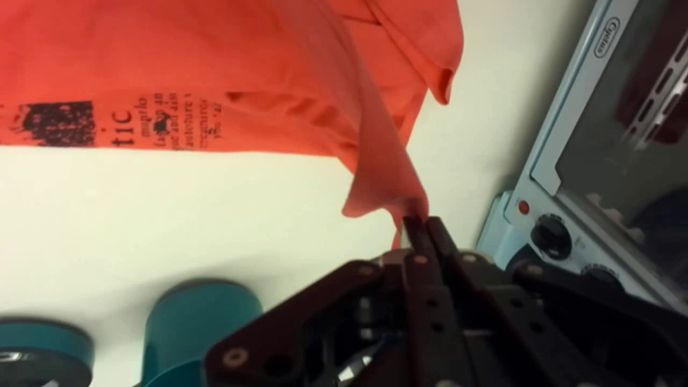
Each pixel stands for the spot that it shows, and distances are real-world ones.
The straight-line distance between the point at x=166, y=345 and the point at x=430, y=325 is 30 cm.
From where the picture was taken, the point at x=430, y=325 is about 9 cm away.
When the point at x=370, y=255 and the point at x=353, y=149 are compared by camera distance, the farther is the point at x=370, y=255.
